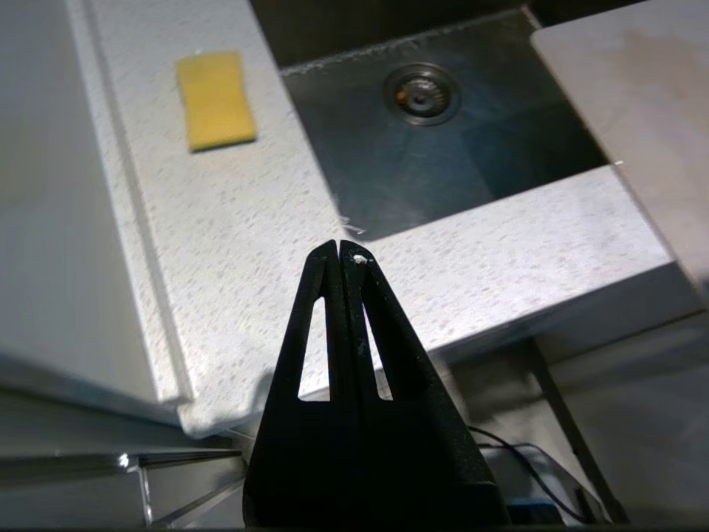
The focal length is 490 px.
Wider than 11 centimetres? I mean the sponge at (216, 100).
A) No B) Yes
A
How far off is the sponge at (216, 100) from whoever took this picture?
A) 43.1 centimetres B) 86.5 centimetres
A
